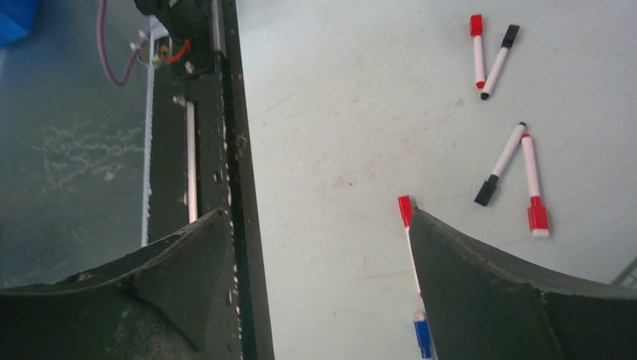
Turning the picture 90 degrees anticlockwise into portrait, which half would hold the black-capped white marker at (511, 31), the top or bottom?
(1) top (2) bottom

1

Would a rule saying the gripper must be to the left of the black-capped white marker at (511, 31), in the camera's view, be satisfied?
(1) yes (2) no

1

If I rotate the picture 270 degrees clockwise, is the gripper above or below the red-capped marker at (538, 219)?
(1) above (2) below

2

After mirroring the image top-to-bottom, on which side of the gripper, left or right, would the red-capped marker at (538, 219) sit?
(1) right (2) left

1

